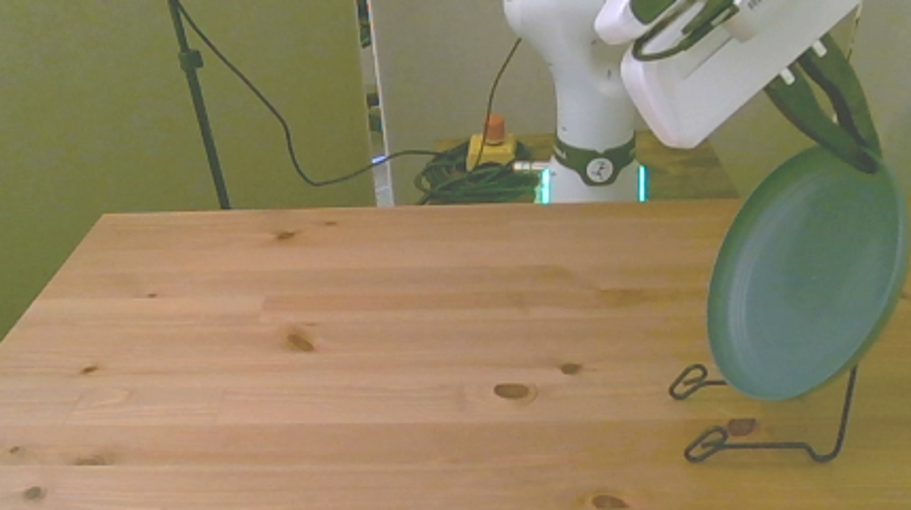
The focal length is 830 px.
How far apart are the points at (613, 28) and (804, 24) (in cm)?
12.4
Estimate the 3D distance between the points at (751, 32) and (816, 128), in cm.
8.1
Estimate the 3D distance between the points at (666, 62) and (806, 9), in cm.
9.5
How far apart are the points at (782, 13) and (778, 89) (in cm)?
4.8
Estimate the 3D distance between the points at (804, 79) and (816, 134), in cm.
4.3
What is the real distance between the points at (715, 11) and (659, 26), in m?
0.04
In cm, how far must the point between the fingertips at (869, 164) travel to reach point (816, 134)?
4.4
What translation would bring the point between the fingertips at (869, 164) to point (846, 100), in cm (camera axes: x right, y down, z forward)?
-2.6, -3.9, -2.3
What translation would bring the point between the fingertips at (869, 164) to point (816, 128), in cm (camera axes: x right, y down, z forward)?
-4.4, -2.2, -1.9
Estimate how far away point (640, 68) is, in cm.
51.9
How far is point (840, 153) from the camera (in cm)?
56.7
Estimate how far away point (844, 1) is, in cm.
52.9
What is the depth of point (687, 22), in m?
0.51
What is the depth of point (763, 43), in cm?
53.0
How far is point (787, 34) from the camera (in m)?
0.53
